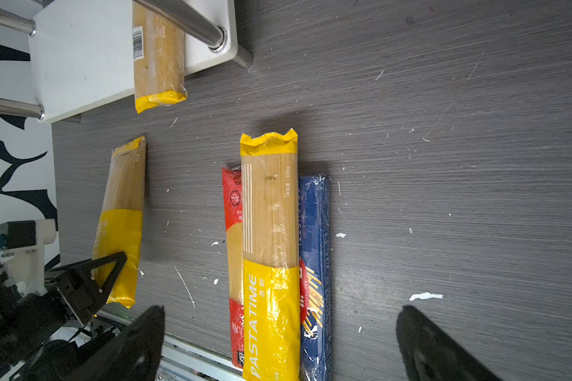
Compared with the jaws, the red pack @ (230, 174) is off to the left.
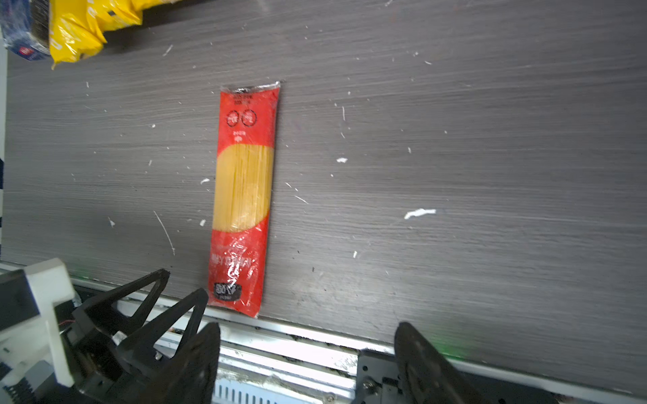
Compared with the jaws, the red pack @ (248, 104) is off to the left.
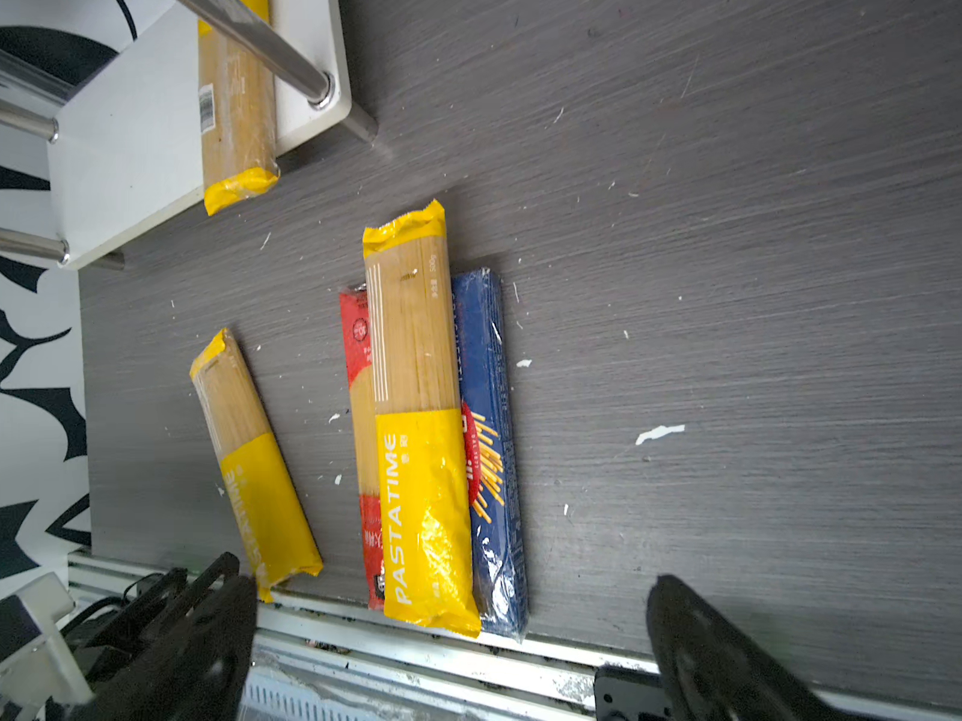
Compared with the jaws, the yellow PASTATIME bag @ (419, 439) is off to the left.
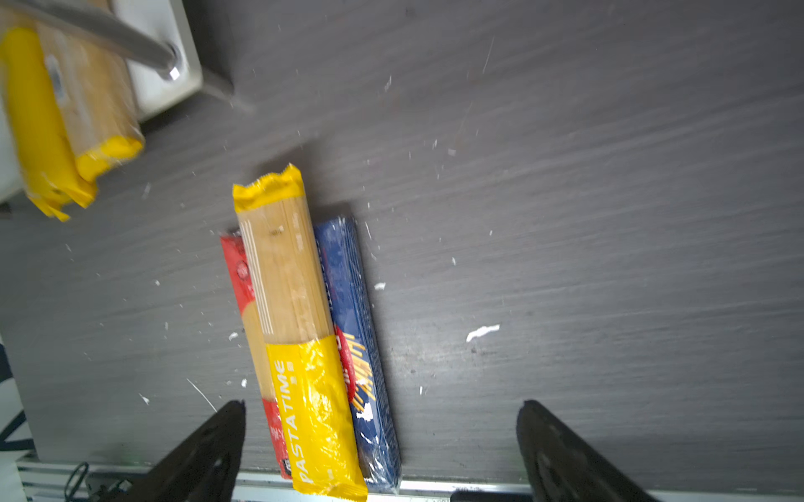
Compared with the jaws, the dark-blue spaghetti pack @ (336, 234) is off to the left.
